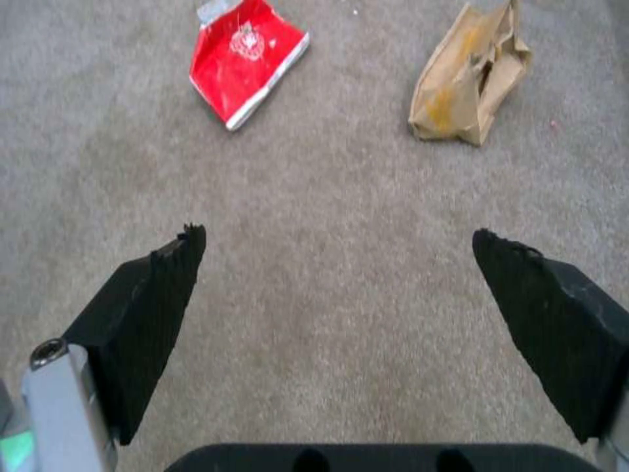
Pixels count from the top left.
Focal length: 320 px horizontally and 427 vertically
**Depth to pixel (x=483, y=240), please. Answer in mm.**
Roughly 117 mm.

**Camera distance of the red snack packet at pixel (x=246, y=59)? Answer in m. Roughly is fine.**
Roughly 0.38 m.

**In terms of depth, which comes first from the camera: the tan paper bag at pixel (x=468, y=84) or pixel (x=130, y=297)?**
Pixel (x=130, y=297).

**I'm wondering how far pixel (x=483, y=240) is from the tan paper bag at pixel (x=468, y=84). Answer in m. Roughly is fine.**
Roughly 0.27 m.

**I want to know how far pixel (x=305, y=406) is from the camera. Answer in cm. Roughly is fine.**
Roughly 25 cm.

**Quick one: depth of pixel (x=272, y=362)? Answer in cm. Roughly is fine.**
Roughly 27 cm.

